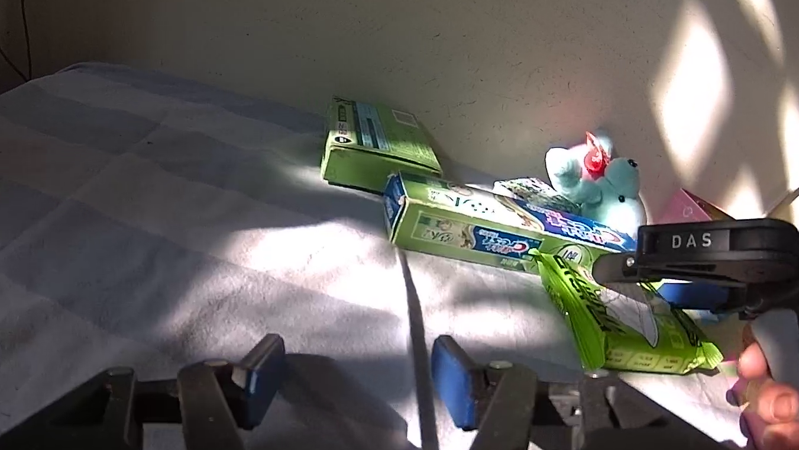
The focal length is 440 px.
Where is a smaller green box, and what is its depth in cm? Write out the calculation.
Pixel: (372, 142)
Edges: (326, 138), (437, 159)
Apparent size = √((437 − 326)² + (159 − 138)²) = 113 px
Real size ≈ 7.7 cm
Distance = focal length × real size ÷ apparent size = 440 × 7.7 ÷ 113 = 30.0 cm
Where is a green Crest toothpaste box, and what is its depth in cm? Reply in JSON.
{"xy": [437, 217], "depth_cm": 23.8}
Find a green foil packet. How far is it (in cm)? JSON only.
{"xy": [625, 329], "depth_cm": 19.7}
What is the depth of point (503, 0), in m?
0.315
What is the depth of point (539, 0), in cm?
30.8
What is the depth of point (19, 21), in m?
0.353
